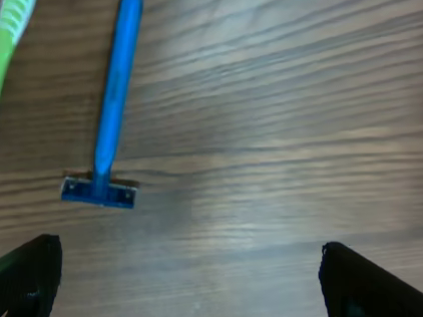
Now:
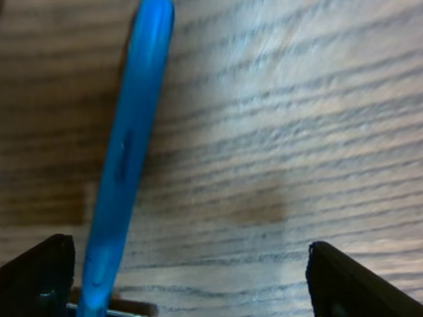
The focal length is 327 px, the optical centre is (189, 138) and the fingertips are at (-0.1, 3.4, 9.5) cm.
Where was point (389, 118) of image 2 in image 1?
[276, 64]
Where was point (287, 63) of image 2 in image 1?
[211, 31]
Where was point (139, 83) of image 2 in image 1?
[123, 46]
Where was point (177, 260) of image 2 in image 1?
[150, 153]
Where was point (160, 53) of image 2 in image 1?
[135, 28]
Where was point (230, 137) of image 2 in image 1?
[178, 76]
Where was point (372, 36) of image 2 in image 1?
[264, 13]
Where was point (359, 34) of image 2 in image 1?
[255, 12]
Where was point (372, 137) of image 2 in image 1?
[265, 76]
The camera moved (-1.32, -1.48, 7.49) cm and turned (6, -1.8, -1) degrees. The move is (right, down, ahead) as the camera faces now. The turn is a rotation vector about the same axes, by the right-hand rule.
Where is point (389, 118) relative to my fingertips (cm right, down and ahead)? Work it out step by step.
Same point in image 1: (276, 64)
Lens distortion: small
With the camera's turn undone = (276, 64) rotated by (-6, 1.8, 1) degrees = (286, 100)
Shift in x = 286 - 389 = -103 px
Pixels from centre = 286 - 189 = 97 px
Depth = (focal length * move right - pixels from centre * move ahead) / shift = (327 * (-1.32) - 97 * 7.49) / (-103) = (-431.64 - 726.53) / (-103) = -1158.17 / (-103) = 11.2 cm
Right of the camera = (x - centre x) * depth / focal length = (389 - 189) * 11.2 / 327 = 6.9 cm
Down from the camera = (y - centre y) * depth / focal length = (118 - 138) * 11.2 / 327 = -0.7 cm
From the fingertips = (right, down, depth) - fingertips = (6.9, -0.7, 11.2) - (-0.1, 3.4, 9.5) = (7.0, -4.1, 1.7) cm
Between the fingers? no
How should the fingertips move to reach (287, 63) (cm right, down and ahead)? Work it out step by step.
Same point in image 1: (211, 31)
Lens distortion: small
With the camera's turn undone = (211, 31) rotated by (-6, 1.8, 1) degrees = (222, 68)
Shift in x = 222 - 287 = -65 px
Pixels from centre = 222 - 189 = 33 px
Depth = (focal length * move right - pixels from centre * move ahead) / shift = (327 * (-1.32) - 33 * 7.49) / (-65) = (-431.64 - 247.17) / (-65) = -678.81 / (-65) = 10.4 cm
Right of the camera = (x - centre x) * depth / focal length = (287 - 189) * 10.4 / 327 = 3.1 cm
Down from the camera = (y - centre y) * depth / focal length = (63 - 138) * 10.4 / 327 = -2.4 cm
From the fingertips = (right, down, depth) - fingertips = (3.1, -2.4, 10.4) - (-0.1, 3.4, 9.5) = (3.2, -5.8, 0.9) cm
Between the fingers? no
